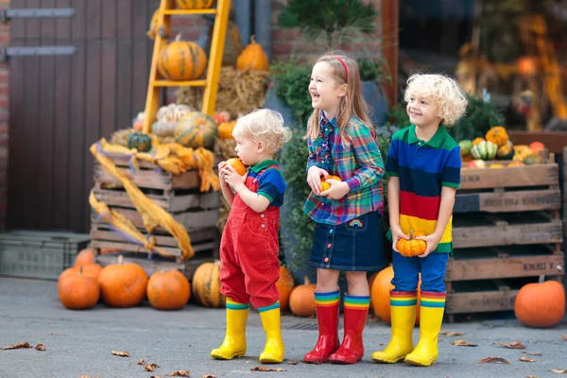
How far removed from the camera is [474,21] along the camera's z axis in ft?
68.6

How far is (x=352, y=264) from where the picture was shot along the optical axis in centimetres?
779

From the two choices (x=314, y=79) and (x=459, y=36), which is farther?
(x=459, y=36)

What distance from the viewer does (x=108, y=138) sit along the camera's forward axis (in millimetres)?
13449

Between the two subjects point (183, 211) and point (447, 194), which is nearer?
point (447, 194)

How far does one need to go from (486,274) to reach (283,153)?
5.36ft

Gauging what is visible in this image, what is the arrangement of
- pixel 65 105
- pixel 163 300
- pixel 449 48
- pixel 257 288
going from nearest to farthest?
pixel 257 288 < pixel 163 300 < pixel 65 105 < pixel 449 48

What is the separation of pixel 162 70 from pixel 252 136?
15.7ft

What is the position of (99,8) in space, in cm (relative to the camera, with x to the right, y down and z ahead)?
(-156, -154, 1349)

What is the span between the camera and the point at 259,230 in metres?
7.67

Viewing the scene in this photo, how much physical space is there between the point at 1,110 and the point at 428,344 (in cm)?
705

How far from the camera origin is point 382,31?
12853 millimetres

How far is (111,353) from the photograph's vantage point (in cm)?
823

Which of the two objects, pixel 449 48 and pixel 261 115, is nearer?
pixel 261 115

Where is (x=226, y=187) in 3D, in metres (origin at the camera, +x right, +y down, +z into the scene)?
(-0.28, -0.01, 7.88)

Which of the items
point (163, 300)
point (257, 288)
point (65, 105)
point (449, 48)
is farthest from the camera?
point (449, 48)

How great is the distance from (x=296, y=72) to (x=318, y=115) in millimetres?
3433

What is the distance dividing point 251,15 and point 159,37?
99 cm

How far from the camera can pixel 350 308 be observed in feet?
25.7

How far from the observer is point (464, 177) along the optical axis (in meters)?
10.1

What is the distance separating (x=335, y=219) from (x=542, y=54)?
42.4 ft

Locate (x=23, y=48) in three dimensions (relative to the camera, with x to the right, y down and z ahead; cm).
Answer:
(-225, -121, 1370)

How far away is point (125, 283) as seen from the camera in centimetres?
1076
